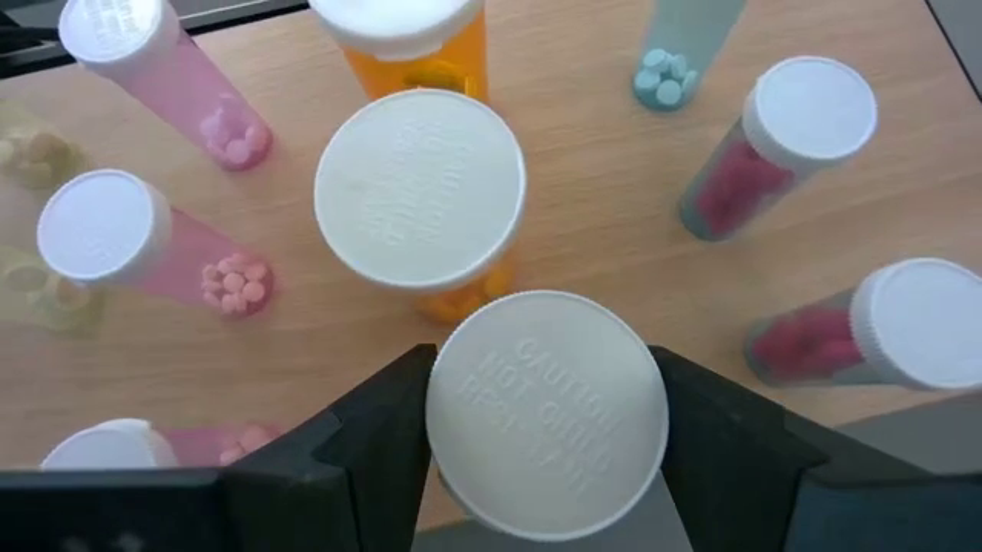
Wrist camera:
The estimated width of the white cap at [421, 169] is 43 mm.
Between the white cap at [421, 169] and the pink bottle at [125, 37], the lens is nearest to the white cap.
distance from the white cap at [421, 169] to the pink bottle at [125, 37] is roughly 89 mm
